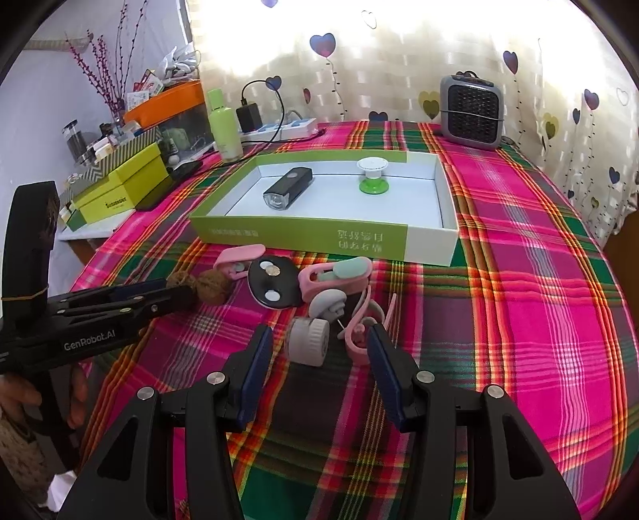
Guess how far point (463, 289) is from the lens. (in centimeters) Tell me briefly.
In camera coordinates, point (463, 289) has a depth of 15.4 centimeters.
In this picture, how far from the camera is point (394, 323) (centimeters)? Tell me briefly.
From where the picture was taken, point (394, 323) is about 14.9 centimeters away.
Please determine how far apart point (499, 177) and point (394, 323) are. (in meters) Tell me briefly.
Between point (499, 177) and point (394, 323), the distance is 0.280 meters.
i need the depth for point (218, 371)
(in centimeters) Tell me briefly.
The depth of point (218, 371) is 7.9 centimeters.
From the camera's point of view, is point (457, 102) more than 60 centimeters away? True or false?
false
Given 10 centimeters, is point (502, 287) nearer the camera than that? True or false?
false
